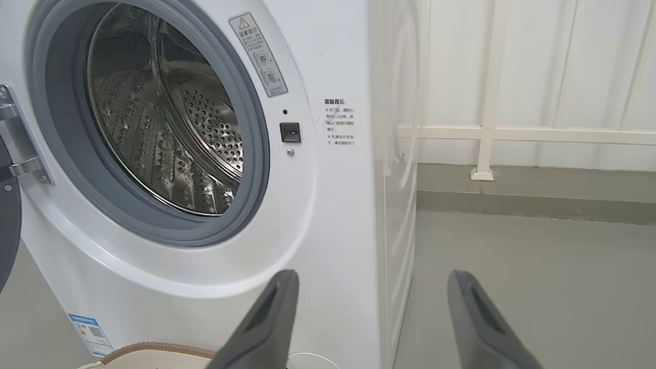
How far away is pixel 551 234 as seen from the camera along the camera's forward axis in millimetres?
1016

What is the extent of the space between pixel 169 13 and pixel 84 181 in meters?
0.289

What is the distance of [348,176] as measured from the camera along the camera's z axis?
406mm

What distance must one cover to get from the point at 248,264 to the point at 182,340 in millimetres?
215

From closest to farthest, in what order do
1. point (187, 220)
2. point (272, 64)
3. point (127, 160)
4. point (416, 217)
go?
point (272, 64), point (187, 220), point (127, 160), point (416, 217)

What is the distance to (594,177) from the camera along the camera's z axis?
1.181 m

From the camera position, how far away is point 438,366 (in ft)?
2.127

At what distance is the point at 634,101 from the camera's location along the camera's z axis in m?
0.995

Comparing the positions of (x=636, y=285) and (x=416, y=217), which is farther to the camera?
(x=416, y=217)

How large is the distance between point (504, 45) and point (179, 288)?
106.5 centimetres

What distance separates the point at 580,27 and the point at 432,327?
3.006 feet

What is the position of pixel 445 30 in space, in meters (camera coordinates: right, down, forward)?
(0.343, -0.448, 1.129)

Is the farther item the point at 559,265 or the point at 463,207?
the point at 463,207

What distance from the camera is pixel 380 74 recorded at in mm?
387

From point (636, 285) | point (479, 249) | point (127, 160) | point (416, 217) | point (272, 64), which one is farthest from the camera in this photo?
point (416, 217)

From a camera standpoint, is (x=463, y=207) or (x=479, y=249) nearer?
(x=479, y=249)

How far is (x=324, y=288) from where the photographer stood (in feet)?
1.584

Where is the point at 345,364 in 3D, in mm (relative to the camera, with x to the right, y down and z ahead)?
(24, 260, 532)

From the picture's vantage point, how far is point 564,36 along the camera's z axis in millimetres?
1047

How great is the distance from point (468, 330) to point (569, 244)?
1081 millimetres

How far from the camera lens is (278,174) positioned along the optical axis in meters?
0.454

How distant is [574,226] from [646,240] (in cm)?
18.1

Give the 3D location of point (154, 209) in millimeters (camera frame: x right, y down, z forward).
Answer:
(-261, 39, 594)
